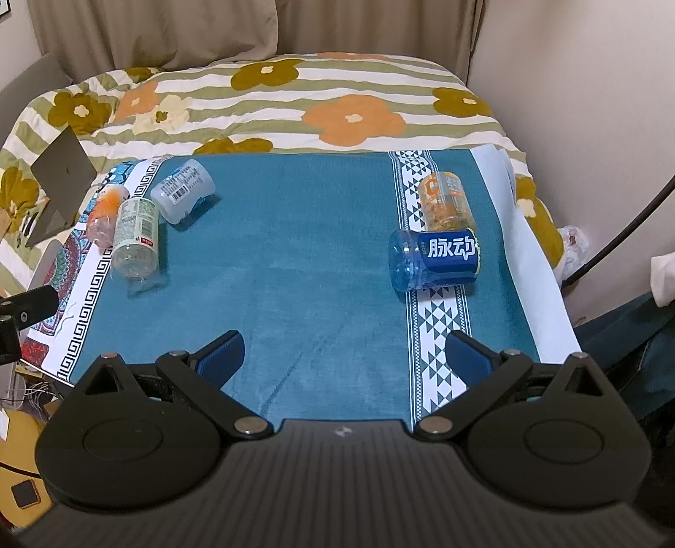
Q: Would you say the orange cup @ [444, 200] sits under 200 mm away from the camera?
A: No
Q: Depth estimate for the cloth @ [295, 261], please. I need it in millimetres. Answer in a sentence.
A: Seen from the camera, the cloth @ [295, 261] lies at a depth of 354 mm.
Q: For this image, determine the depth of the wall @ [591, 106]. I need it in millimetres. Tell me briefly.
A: The depth at the wall @ [591, 106] is 524 mm.
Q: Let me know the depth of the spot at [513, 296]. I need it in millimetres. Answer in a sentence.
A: The spot at [513, 296] has a depth from the camera of 319 mm.
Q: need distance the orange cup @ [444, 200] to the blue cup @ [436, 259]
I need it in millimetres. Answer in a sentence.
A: The orange cup @ [444, 200] and the blue cup @ [436, 259] are 83 mm apart.
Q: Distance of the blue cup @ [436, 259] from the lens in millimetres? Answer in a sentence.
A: The z-distance from the camera to the blue cup @ [436, 259] is 287 mm.
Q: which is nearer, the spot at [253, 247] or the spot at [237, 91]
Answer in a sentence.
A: Comparing how far the spot at [253, 247] and the spot at [237, 91] are from the camera, the nearer is the spot at [253, 247].
